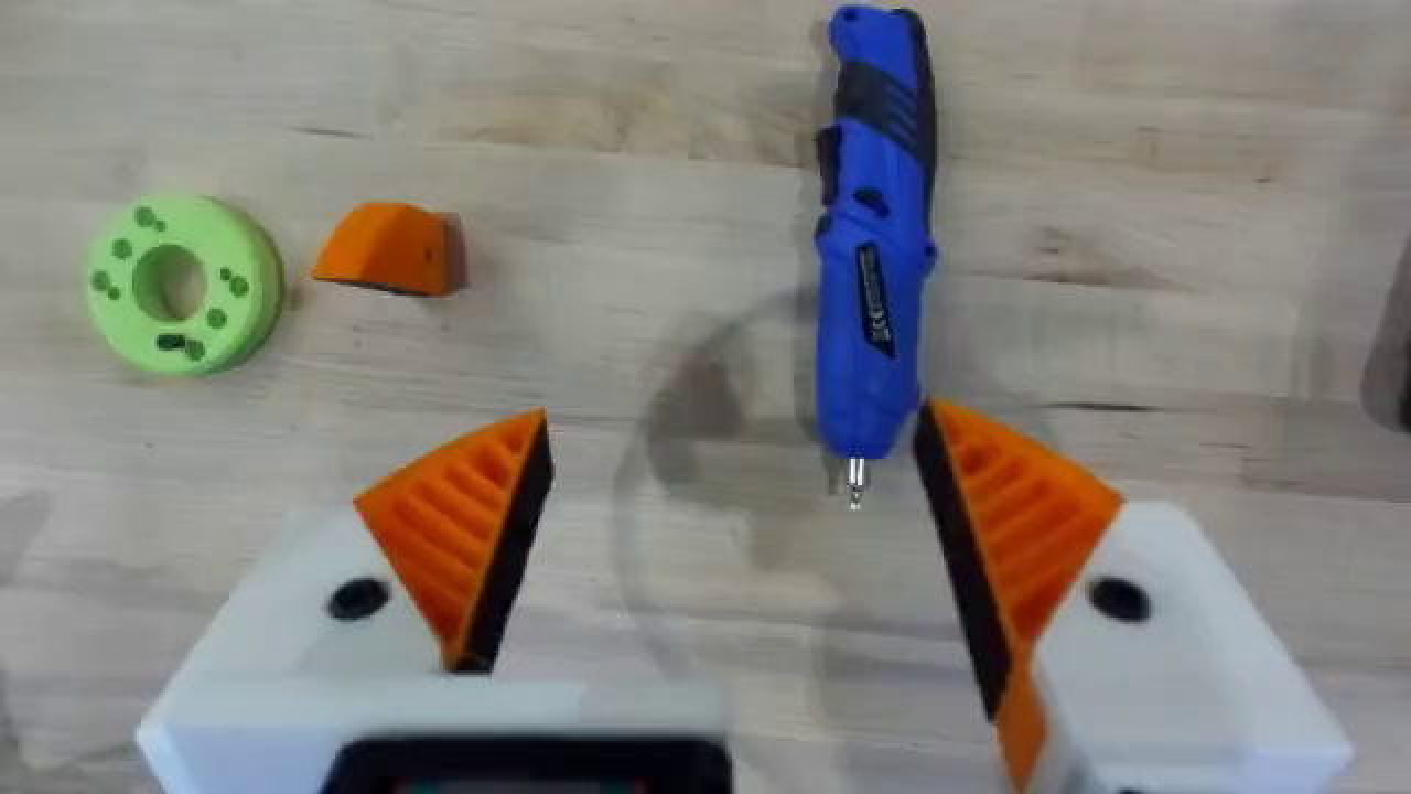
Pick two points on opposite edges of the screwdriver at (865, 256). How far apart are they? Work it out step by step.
Physical size ≈ 5.6 cm
Opposite edges: (819, 257), (938, 255)
Size in the image = sqrt((938 - 819)^2 + (257 - 255)^2) = 119 px
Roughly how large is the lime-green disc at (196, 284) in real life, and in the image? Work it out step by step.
Physical size ≈ 9.3 cm
Opposite edges: (84, 284), (281, 284)
Size in the image = 281 - 84 = 197 px
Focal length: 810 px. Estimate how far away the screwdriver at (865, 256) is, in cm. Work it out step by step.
Depth = focal length * physical size / size in the image = 810 * 5.6 / 119 = 38.1 cm
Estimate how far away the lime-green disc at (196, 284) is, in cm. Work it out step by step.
Depth = focal length * physical size / size in the image = 810 * 9.3 / 197 = 38.2 cm
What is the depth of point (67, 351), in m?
0.417
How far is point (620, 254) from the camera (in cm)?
40.2
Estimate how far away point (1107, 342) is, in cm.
39.3
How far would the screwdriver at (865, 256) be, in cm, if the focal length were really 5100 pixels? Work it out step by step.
Depth = focal length * physical size / size in the image = 5100 * 5.6 / 119 = 240.0 cm
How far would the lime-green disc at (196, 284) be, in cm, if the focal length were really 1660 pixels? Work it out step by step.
Depth = focal length * physical size / size in the image = 1660 * 9.3 / 197 = 78.4 cm
